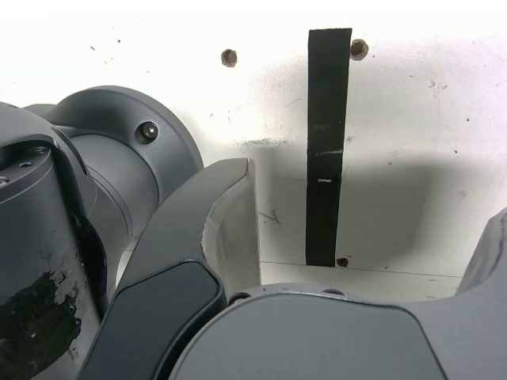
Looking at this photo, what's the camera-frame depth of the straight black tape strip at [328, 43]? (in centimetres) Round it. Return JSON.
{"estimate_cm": 15}
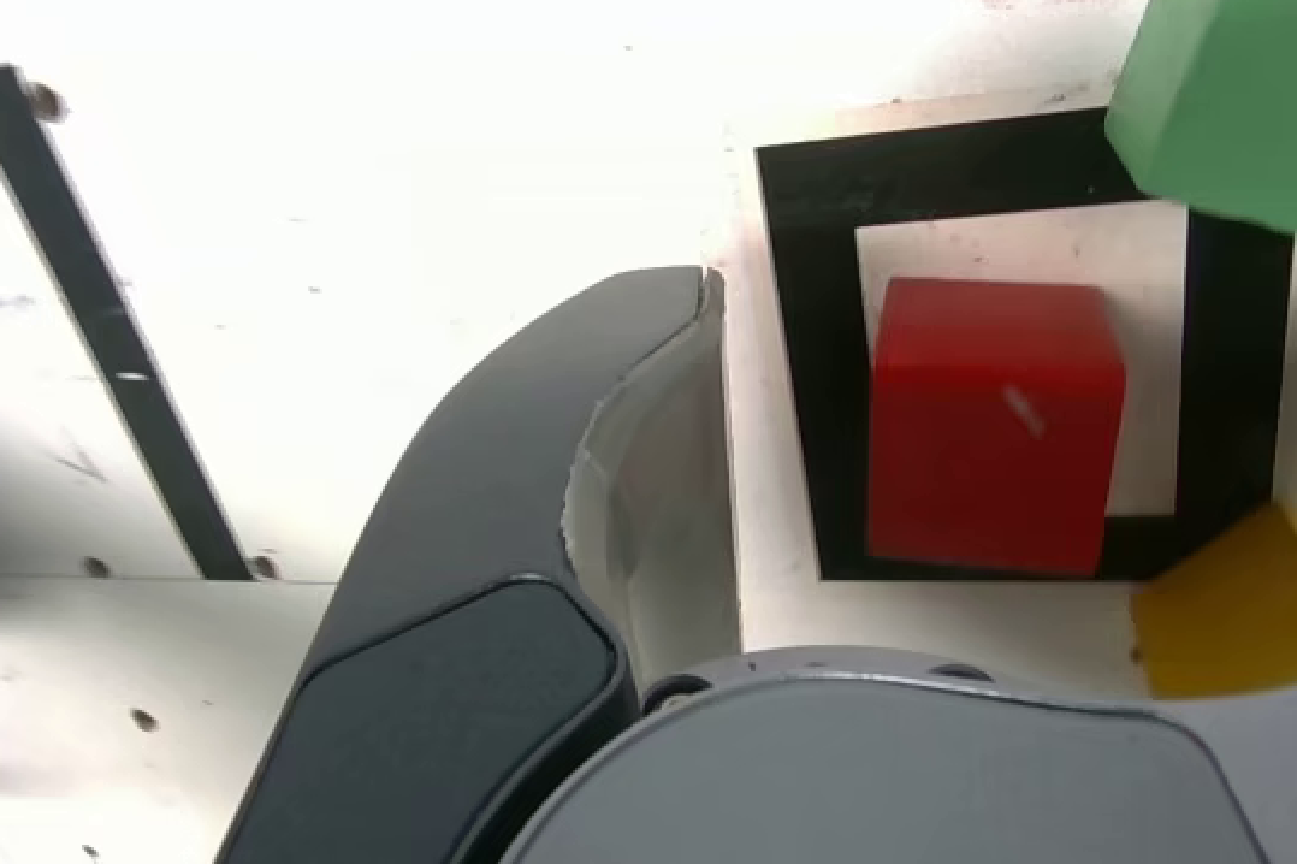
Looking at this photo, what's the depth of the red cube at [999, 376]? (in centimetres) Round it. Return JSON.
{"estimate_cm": 15}
